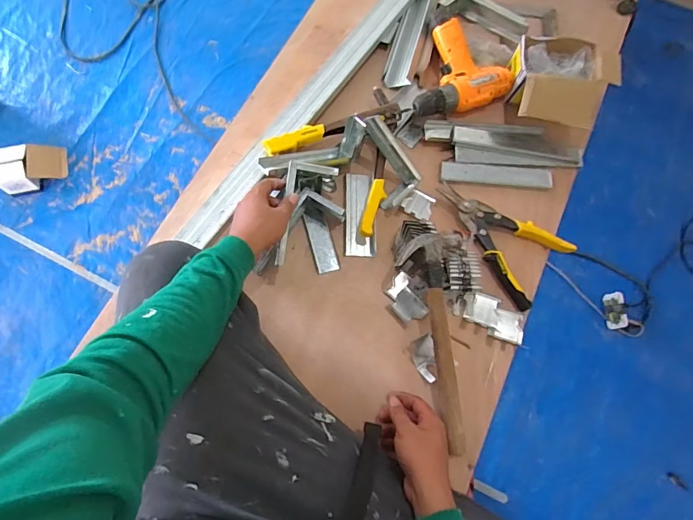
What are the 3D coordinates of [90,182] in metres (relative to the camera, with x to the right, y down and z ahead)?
(-0.928, -0.281, 1.434)

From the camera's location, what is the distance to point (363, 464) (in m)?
0.52

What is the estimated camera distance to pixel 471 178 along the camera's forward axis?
2.491ft

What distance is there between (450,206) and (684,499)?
1.28m

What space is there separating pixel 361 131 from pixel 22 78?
1.62m

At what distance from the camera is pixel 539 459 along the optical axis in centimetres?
130.2

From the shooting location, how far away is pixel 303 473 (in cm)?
46.9

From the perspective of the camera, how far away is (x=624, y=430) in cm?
135.5

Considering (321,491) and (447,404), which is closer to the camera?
(321,491)

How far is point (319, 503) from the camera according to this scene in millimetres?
463

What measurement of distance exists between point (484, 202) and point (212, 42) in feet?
4.83

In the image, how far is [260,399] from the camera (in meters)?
0.48

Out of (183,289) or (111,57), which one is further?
(111,57)

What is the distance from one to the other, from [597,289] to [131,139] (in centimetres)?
175.9

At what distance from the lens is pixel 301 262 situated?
2.234 ft

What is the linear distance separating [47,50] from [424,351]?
1.87m

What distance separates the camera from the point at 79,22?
1.61 m

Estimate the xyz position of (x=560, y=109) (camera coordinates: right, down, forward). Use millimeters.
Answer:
(365, -260, 749)

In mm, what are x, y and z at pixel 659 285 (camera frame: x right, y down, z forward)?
(1058, 85, 1512)

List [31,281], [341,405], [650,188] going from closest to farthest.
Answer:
[341,405]
[31,281]
[650,188]

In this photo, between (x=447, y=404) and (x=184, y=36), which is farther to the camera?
(x=184, y=36)

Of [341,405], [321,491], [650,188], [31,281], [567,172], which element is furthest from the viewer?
[650,188]

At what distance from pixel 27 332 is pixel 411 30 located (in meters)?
1.38
